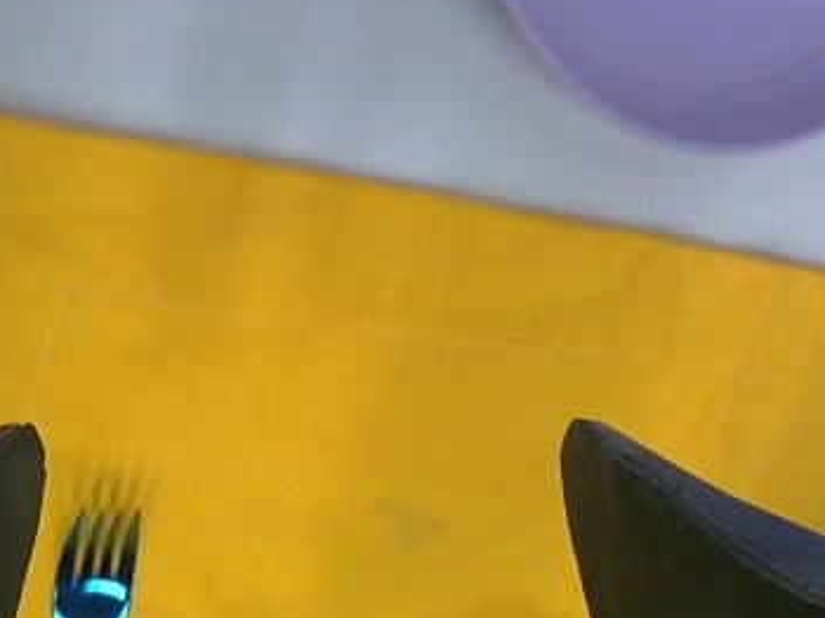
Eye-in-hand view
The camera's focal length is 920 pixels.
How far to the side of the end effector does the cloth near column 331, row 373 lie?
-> 1.0 centimeters right.
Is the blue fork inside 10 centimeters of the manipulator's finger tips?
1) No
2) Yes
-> 1) No
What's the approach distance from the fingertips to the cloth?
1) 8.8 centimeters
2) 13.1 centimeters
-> 1) 8.8 centimeters
